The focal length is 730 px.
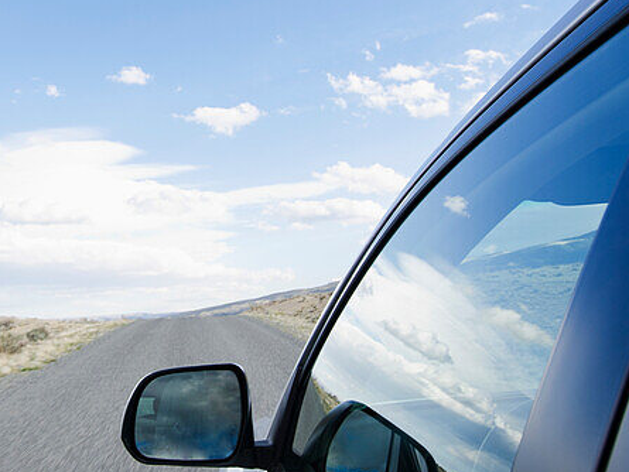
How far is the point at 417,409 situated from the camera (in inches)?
53.6

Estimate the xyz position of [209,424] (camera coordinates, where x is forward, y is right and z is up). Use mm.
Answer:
(2086, -308, -535)

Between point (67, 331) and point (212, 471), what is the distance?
26.9 m

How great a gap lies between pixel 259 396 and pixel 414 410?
26.0 ft

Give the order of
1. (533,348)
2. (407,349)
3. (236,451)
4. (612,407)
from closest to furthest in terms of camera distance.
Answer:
(612,407) → (533,348) → (407,349) → (236,451)

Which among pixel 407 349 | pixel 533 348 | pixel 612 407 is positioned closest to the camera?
pixel 612 407

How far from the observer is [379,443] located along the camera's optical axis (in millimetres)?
1493

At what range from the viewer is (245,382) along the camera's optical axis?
2.10 metres

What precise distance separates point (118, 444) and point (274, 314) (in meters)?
32.9

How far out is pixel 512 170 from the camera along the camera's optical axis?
128cm

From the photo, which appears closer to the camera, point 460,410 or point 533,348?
point 533,348

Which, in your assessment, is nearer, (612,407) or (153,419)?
(612,407)

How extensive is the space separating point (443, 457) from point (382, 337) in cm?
40

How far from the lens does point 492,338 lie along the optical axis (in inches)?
45.3

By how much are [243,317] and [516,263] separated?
120 feet

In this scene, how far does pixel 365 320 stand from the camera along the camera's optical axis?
1.71 meters

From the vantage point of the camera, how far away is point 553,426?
819 millimetres

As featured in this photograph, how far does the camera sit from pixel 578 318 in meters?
0.85

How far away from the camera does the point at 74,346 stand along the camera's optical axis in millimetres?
20256

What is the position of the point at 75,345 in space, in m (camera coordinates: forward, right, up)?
(20.83, -7.12, -3.30)

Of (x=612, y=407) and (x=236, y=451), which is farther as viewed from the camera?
(x=236, y=451)

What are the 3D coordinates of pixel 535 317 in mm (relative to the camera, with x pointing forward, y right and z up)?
(1042, 267, -101)

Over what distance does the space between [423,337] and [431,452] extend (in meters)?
0.22
